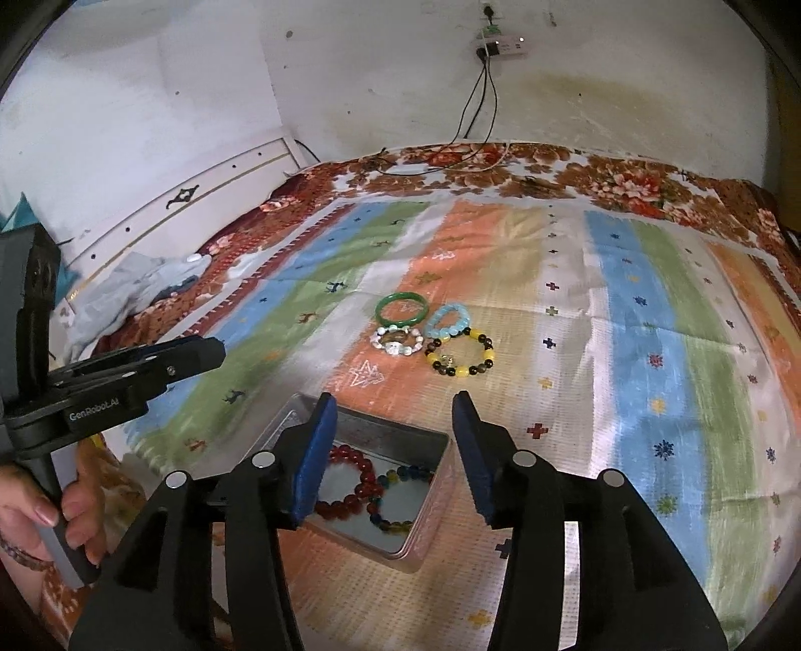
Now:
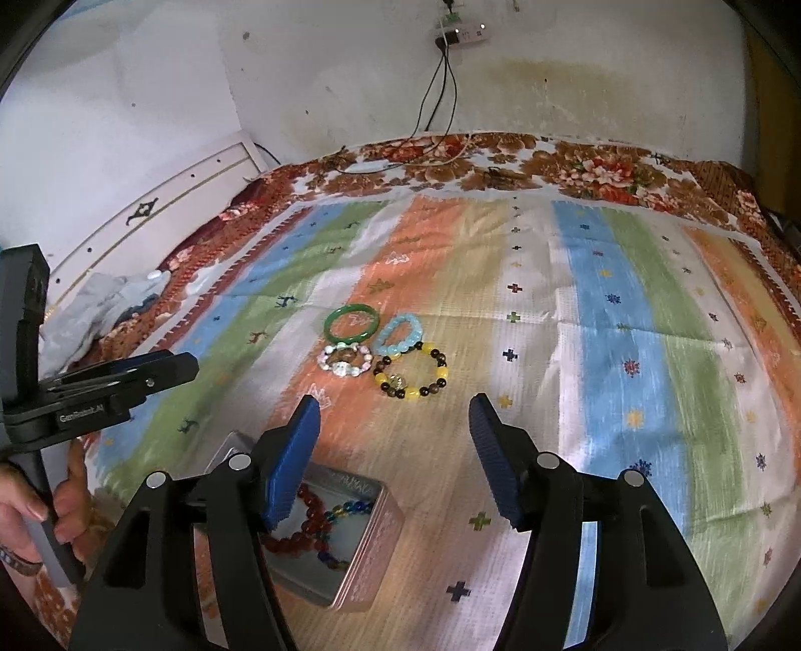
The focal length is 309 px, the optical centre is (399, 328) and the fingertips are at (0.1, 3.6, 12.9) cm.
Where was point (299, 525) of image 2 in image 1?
[352, 488]
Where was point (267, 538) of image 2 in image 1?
[317, 501]
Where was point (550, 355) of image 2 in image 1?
[585, 345]
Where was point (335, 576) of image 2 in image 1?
[386, 538]
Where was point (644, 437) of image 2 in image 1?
[666, 422]
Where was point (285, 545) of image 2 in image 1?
[335, 508]
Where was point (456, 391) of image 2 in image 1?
[501, 371]
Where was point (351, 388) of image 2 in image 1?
[404, 366]
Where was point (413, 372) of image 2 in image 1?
[462, 353]
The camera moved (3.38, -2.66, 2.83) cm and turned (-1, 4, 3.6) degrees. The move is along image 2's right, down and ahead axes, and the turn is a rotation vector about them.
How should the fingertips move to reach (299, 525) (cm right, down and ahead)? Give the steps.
In image 1: (352, 488)
Lens distortion: too large to triangulate
Estimated depth ≈ 21.0 cm
Right of the camera ≈ -8.4 cm
Down from the camera ≈ 16.5 cm
From the fingertips = (right, down, depth) − fingertips = (-8.4, 16.5, 21.0) − (0.1, 3.6, 12.9) = (-8.5, 12.9, 8.1) cm
Is that point where the fingertips would close? no
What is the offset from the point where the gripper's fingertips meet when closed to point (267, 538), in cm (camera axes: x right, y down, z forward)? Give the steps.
In image 1: (317, 501)
Lens distortion: too large to triangulate
Estimated depth ≈ 20.0 cm
Right of the camera ≈ -11.3 cm
Down from the camera ≈ 17.9 cm
From the fingertips = (right, down, depth) − fingertips = (-11.3, 17.9, 20.0) − (0.1, 3.6, 12.9) = (-11.4, 14.3, 7.1) cm
Is that point where the fingertips would close? no
